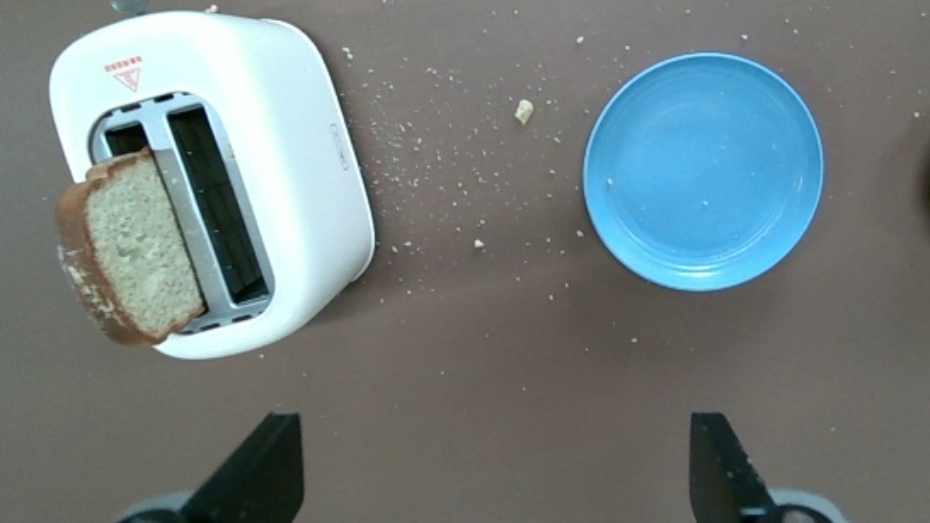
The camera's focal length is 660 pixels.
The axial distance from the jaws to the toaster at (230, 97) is 246 millimeters.
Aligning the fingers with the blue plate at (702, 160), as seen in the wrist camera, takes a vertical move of 42 millimeters up.
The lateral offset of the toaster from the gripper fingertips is 180 millimeters to the left.
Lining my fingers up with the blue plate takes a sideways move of 146 millimeters to the right.
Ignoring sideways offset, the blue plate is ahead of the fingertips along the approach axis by 399 millimeters.
